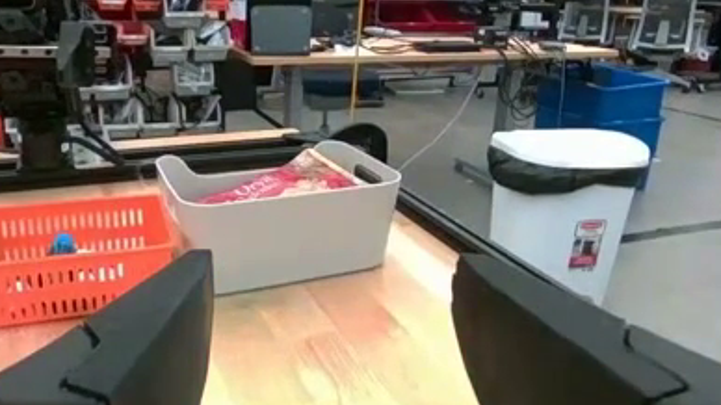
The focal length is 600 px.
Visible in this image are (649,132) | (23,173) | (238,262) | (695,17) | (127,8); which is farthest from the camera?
(695,17)

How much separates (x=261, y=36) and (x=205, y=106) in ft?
1.141

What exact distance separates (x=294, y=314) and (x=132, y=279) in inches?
4.79

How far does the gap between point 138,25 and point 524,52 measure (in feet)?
5.340

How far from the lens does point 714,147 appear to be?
420.5 cm

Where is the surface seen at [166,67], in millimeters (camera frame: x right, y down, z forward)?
(-741, -512, 2180)

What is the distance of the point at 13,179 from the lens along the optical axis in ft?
2.053

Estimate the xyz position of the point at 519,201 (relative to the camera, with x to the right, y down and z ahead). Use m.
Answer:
(0.442, -0.005, 1.796)

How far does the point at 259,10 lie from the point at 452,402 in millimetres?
1991

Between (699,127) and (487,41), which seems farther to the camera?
(699,127)

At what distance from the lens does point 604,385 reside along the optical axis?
0.228 feet

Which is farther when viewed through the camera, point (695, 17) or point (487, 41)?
point (695, 17)

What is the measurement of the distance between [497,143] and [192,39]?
3.695ft

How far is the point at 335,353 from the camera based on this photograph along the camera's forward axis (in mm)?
408

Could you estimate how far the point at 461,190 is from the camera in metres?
3.067

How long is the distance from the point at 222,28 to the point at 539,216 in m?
1.283

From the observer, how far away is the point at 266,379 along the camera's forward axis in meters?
0.376

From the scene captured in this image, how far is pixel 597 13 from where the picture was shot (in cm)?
562.0

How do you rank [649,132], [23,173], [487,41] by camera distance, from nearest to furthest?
1. [23,173]
2. [487,41]
3. [649,132]

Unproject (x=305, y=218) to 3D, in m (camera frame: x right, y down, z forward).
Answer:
(-0.045, 0.012, 0.470)

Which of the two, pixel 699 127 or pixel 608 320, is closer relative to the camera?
pixel 608 320

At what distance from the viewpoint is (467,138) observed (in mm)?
3848

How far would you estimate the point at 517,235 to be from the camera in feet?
6.004
